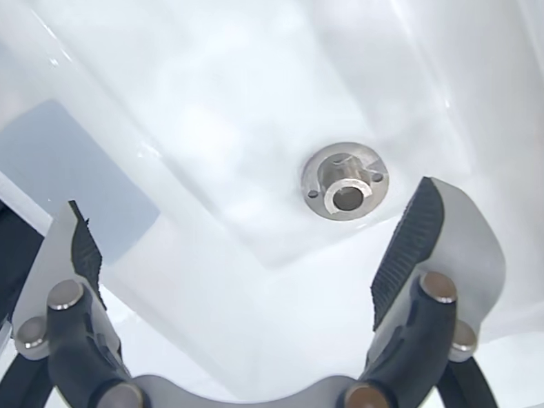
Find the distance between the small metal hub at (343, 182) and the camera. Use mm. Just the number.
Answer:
208
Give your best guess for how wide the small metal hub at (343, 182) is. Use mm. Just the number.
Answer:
56
